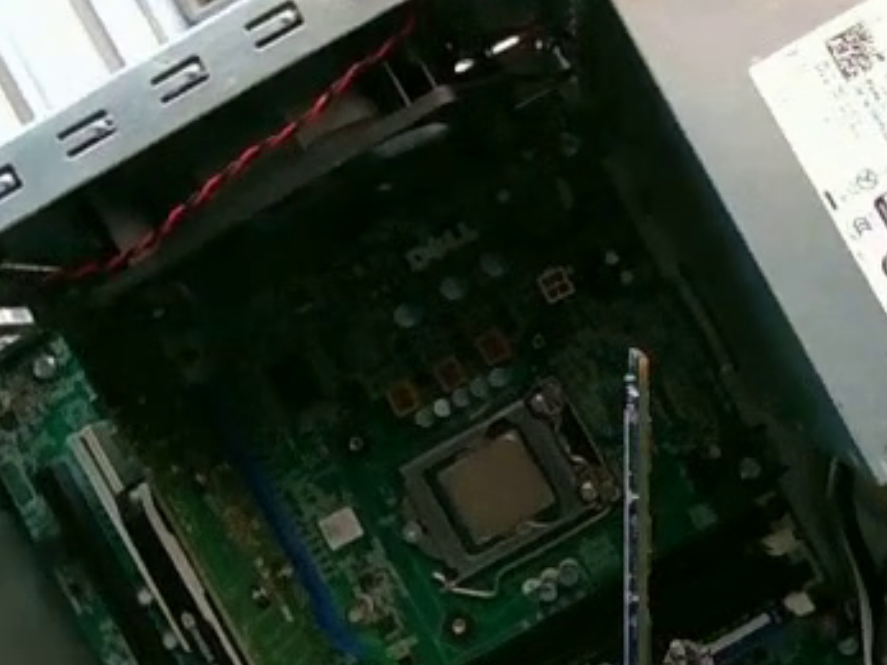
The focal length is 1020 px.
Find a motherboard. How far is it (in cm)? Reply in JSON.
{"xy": [313, 474], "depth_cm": 36.3}
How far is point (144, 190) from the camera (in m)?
0.221
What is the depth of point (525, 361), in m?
0.360
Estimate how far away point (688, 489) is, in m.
0.361
